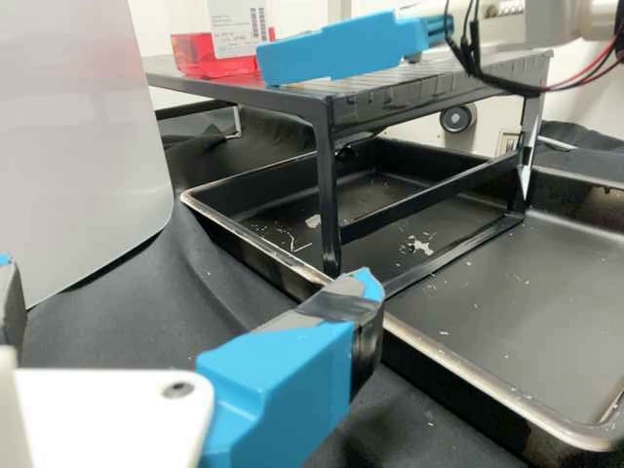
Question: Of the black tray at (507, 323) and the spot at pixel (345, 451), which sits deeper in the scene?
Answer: The black tray at (507, 323)

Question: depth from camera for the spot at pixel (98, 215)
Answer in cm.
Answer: ~33.2 cm

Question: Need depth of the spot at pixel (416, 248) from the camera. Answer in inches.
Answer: ~14.0 in

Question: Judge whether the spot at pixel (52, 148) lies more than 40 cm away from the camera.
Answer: No

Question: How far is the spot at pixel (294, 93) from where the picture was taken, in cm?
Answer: ~23.2 cm

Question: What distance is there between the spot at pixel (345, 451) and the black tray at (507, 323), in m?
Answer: ~0.135 m

